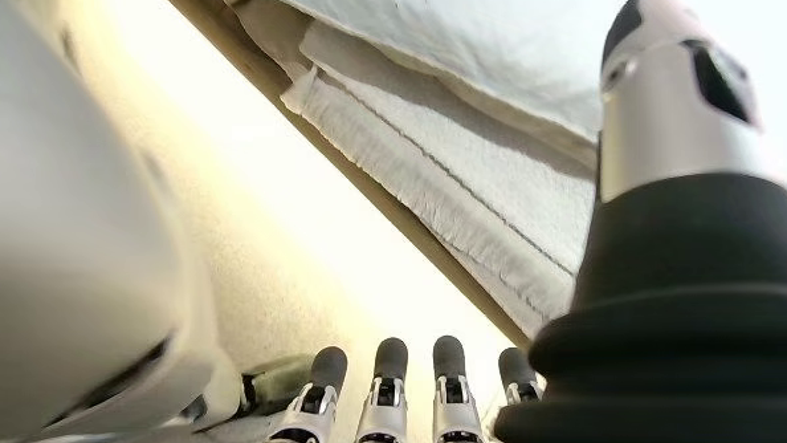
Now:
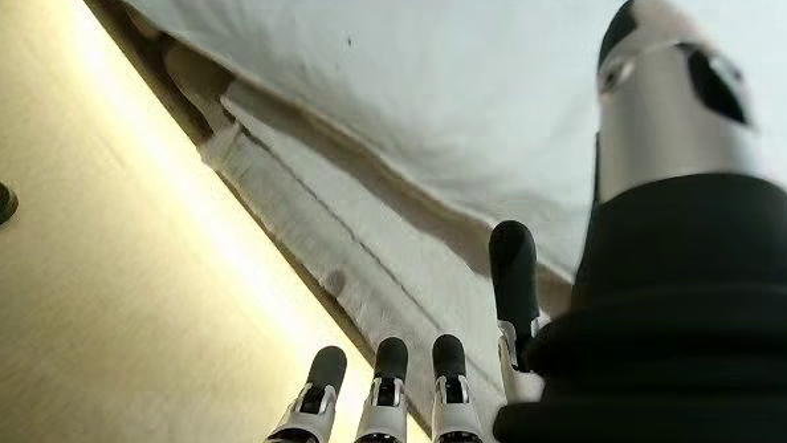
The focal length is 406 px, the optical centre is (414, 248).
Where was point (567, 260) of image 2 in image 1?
hidden
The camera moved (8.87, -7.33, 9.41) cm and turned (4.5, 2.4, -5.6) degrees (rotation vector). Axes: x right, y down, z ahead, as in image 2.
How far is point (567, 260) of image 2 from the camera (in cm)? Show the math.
Match in image 1: hidden, so can't triangulate
Estimated depth ≈ 27.8 cm
